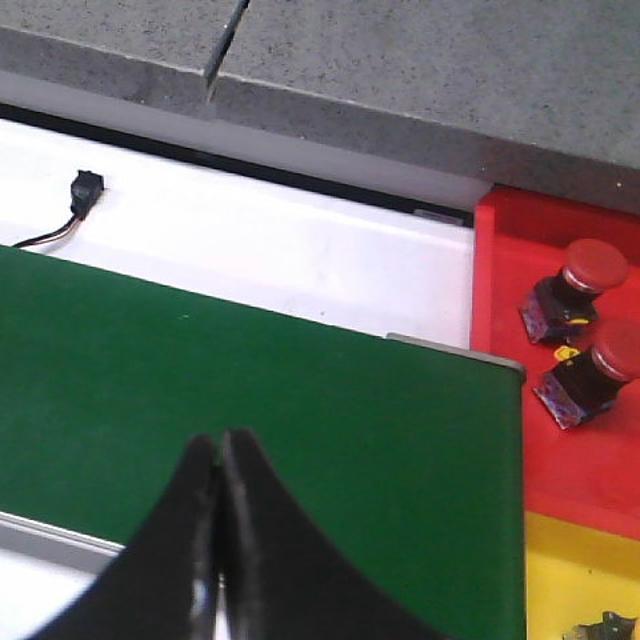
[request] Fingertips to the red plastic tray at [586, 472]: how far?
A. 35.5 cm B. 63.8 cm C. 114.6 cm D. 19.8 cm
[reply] A
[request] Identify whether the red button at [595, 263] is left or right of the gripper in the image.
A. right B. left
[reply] A
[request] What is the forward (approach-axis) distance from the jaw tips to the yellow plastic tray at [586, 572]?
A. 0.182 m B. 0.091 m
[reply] A
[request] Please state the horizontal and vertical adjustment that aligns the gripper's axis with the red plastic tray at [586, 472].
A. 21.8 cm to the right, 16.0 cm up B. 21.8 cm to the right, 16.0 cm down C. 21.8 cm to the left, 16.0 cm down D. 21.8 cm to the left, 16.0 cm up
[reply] B
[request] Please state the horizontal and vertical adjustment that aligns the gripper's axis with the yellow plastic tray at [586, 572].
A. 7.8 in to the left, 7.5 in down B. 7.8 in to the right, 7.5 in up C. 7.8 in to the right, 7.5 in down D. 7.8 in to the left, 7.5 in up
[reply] C
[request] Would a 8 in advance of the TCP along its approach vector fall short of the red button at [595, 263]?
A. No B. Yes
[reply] B
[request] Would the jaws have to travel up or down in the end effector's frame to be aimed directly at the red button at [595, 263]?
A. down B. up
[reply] A
